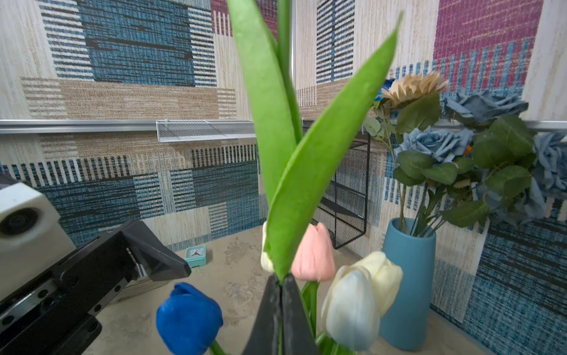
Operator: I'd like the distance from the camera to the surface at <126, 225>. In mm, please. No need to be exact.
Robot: 207 millimetres
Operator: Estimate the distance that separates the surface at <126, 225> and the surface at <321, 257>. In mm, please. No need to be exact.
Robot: 199 millimetres
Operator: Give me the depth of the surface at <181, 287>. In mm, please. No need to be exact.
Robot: 142 millimetres
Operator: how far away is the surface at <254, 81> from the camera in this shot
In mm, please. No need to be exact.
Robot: 78 millimetres
